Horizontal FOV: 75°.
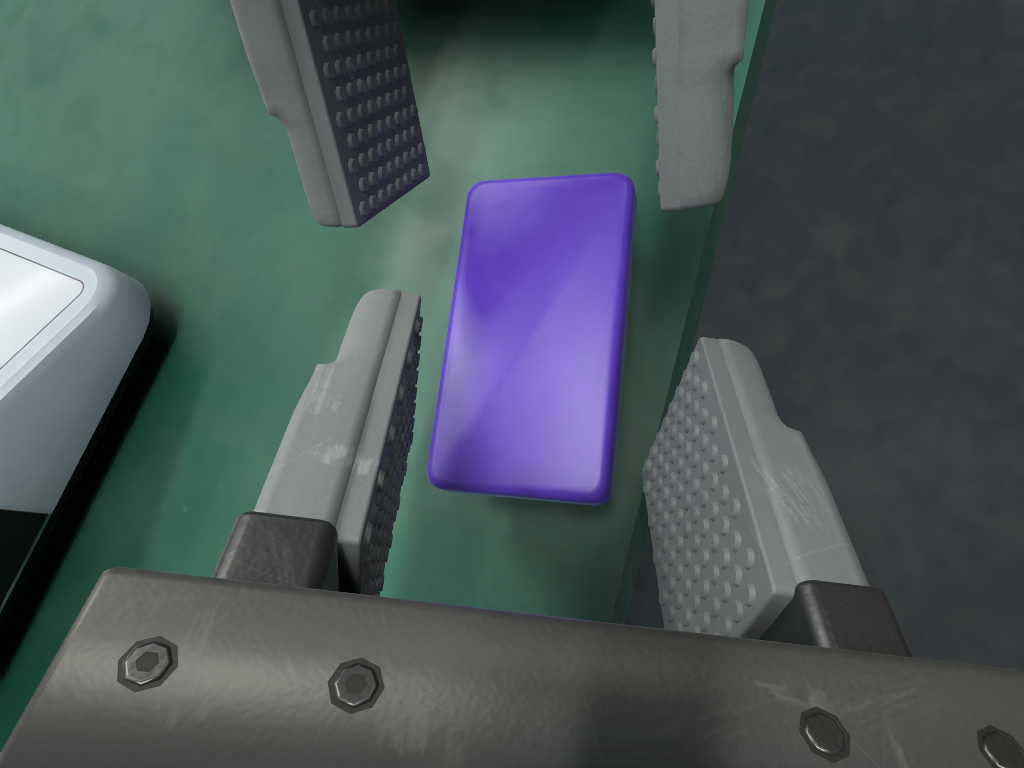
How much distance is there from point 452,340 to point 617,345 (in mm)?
38

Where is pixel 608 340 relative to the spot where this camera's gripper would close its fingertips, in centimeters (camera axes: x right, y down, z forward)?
(1.4, -1.1, 1.2)

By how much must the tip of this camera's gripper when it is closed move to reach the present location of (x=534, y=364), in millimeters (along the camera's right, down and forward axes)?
(-1, -6, 15)

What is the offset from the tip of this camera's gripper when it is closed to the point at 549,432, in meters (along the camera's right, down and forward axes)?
(0.002, 0.009, 0.010)

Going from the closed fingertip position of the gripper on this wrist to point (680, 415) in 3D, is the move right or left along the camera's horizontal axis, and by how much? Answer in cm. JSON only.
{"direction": "right", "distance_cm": 2.5}

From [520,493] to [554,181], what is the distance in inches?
2.88

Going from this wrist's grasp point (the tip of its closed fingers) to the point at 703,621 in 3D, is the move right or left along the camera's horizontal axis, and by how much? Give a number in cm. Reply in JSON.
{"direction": "right", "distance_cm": 2.2}

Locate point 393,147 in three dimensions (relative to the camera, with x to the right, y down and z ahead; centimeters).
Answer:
(-2.5, -5.0, 14.3)

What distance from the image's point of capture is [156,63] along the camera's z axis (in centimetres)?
24.8

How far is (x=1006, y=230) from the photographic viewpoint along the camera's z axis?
847 mm

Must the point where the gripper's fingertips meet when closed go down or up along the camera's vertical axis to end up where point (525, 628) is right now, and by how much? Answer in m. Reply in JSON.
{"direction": "down", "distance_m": 0.022}

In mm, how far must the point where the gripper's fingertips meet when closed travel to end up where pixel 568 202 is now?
50

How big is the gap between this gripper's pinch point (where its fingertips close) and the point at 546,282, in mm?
32

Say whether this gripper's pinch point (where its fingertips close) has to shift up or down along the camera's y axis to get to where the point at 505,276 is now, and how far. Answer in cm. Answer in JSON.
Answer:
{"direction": "up", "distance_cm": 2.6}

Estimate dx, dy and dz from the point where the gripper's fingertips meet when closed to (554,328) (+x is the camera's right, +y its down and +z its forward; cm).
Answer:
(0.3, -1.4, 1.6)

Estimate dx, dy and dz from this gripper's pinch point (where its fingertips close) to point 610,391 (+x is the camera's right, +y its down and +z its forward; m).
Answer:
(0.014, 0.000, 0.009)

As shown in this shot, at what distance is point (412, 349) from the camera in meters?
0.111

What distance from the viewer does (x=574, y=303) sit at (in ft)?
0.485

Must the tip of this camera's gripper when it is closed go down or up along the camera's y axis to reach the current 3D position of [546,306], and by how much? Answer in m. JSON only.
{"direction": "up", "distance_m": 0.019}

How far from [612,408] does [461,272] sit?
0.162 ft
